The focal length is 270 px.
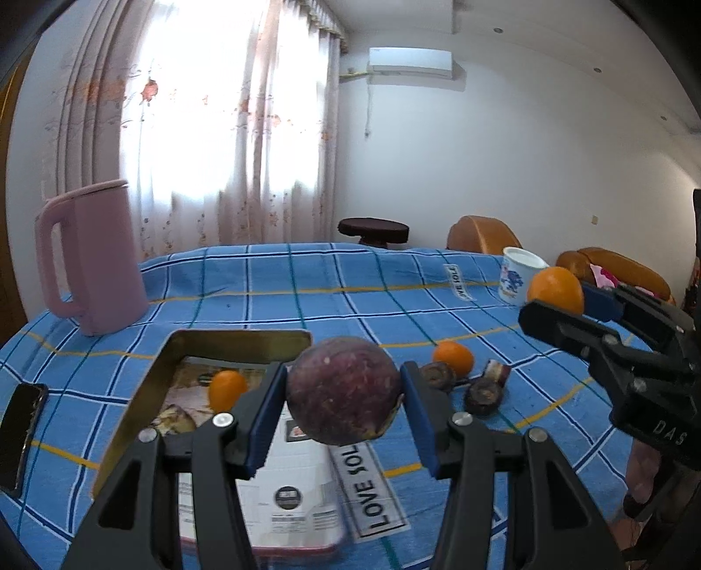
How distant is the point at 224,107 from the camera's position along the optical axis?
1006 millimetres

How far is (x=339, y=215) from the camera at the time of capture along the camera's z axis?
2.628 m

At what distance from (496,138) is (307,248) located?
2505 millimetres

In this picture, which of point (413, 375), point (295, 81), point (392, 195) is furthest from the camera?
point (392, 195)

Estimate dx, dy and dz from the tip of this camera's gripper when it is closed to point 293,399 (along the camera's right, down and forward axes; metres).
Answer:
(-0.019, 0.005, -0.030)

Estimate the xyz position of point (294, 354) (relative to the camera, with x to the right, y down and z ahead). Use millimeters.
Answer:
(-48, 56, 263)

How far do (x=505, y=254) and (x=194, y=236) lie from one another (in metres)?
1.232

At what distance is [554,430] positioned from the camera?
0.591 feet

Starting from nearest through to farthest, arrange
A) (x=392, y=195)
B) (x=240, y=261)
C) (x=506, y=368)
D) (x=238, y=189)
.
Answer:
(x=506, y=368), (x=240, y=261), (x=238, y=189), (x=392, y=195)

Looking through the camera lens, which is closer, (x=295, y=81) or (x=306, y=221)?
(x=295, y=81)

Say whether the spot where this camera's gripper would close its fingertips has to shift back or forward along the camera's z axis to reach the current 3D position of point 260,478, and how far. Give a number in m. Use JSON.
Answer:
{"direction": "forward", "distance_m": 0.022}

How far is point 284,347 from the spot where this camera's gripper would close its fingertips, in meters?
0.141

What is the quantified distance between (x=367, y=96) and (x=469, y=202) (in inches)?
56.96

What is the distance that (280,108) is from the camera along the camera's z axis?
141.8 cm

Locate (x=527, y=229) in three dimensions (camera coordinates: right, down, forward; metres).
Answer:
(1.819, -0.693, 2.103)

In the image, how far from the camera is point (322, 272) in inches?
17.90

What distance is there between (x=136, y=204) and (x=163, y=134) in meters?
0.312

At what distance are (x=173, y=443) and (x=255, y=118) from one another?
1626 mm

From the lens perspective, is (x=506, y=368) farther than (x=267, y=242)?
No

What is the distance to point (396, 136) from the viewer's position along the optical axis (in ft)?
7.174

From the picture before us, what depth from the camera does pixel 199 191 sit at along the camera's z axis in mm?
1061

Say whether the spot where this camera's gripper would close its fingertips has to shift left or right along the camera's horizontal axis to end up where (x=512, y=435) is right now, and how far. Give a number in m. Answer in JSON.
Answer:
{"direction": "right", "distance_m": 0.057}

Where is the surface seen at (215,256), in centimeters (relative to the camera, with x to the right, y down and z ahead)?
(-22.2, -7.6, 43.0)

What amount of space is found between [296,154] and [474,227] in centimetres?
140.1

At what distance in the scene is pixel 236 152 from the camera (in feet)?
3.829

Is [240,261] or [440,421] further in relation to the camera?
[240,261]

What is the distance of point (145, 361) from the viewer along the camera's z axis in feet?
0.792
